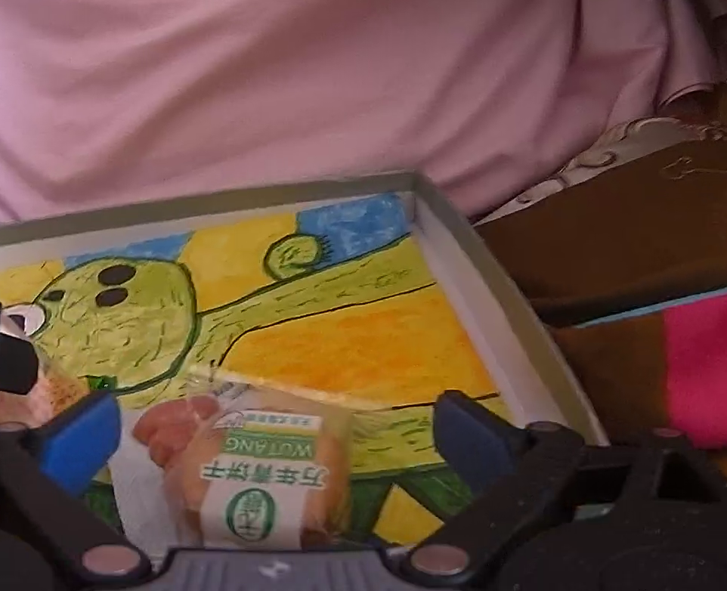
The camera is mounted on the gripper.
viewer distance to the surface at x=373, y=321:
26.8 cm
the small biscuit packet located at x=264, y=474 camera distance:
13.8 cm
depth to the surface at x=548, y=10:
35.9 cm
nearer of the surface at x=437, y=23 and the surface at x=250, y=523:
the surface at x=250, y=523
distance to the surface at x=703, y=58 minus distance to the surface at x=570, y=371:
15.4 cm
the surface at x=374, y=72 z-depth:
34.0 cm
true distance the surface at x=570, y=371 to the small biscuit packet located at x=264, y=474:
10.4 cm
